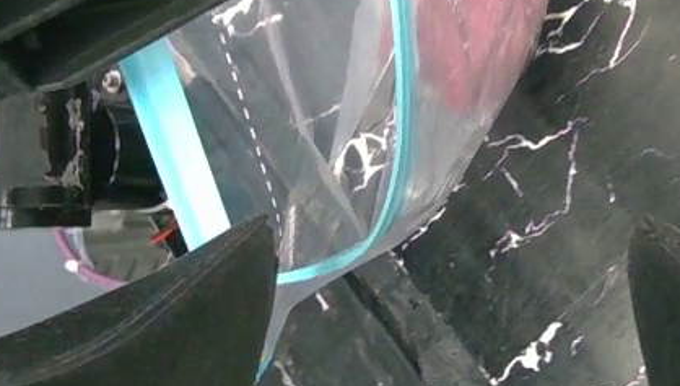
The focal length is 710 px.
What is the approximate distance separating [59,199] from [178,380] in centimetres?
26.8

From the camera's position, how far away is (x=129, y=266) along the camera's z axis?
1.587ft

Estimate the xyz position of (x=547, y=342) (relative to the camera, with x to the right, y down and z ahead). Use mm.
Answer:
(94, 67, 312)

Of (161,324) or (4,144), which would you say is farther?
(4,144)

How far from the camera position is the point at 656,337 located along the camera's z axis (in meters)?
0.12

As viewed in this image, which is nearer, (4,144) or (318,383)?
(4,144)

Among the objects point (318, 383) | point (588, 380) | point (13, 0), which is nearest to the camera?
point (13, 0)

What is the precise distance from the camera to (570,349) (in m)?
0.30

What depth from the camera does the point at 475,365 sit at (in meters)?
0.33

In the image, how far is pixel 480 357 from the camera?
332mm

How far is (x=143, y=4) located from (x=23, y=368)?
0.334ft

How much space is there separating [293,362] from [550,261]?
0.16 m

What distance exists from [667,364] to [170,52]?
0.14m

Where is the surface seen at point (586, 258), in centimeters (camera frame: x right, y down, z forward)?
(10.9, 2.9, 30.1)

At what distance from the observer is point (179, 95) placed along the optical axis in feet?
0.61

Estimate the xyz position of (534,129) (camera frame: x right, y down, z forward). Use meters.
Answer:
(0.090, -0.029, 0.317)

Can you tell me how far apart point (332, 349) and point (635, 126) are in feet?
0.64

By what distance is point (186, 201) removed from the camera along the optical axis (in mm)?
202

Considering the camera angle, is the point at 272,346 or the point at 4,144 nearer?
the point at 4,144

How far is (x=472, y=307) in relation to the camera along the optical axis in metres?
0.34

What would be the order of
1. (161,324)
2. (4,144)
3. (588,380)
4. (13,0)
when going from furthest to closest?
(4,144), (588,380), (13,0), (161,324)

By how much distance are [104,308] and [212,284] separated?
0.02 meters

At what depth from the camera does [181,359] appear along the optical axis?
0.10 m
